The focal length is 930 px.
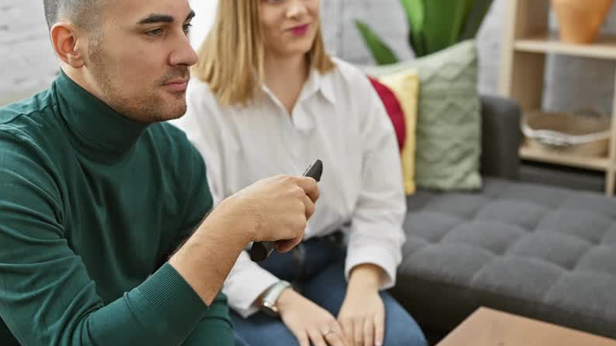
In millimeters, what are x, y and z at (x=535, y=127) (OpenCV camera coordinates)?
(857, -173, 3533)

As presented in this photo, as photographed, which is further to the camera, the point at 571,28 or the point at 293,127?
the point at 571,28

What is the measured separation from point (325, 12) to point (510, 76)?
83 cm

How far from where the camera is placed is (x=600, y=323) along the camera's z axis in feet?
6.65

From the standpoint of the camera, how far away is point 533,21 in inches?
140

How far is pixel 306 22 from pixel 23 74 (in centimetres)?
88

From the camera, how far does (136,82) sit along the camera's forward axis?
1317 mm

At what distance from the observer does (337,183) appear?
2070mm

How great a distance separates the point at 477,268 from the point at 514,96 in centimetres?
141

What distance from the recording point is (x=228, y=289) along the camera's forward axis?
73.8 inches

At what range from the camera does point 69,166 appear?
135cm

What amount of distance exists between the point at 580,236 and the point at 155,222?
1381 mm

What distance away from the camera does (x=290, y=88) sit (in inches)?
81.2

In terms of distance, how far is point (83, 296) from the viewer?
1198 mm

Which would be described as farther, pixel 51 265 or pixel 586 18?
pixel 586 18

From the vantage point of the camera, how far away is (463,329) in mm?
1736

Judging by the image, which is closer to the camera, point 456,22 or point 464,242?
point 464,242

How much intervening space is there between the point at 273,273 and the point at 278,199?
0.76m

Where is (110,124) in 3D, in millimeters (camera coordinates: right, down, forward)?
(-292, -72, 1362)

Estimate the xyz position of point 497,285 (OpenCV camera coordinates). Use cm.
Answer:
(44, 26, 217)

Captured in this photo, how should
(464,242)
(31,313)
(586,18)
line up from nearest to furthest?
(31,313), (464,242), (586,18)

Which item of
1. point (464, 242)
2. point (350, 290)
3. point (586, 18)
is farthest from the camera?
point (586, 18)

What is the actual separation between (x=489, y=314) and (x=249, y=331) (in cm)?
47
